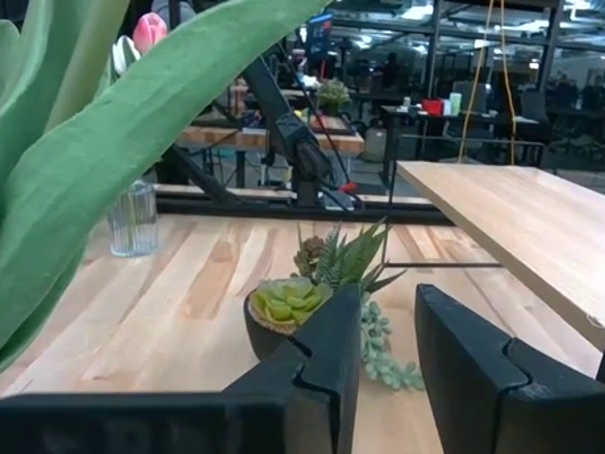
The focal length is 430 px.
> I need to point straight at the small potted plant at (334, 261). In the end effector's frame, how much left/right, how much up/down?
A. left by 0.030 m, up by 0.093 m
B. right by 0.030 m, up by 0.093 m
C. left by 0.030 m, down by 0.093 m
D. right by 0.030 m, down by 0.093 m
C
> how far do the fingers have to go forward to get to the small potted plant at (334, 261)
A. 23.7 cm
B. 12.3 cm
A
